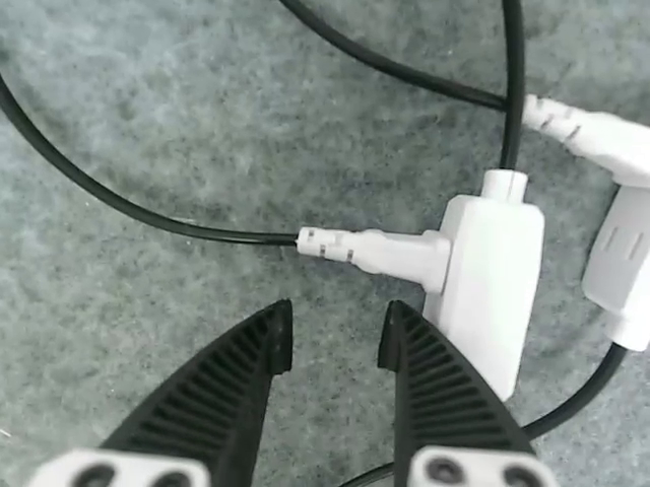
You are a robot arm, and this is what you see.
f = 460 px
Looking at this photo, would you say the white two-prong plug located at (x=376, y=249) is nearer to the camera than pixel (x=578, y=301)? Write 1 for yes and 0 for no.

1

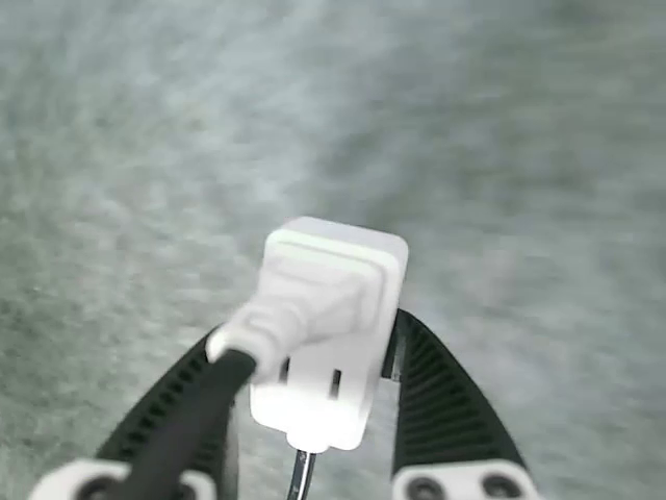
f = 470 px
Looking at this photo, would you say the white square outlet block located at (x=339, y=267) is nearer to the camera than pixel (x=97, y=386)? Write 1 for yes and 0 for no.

1

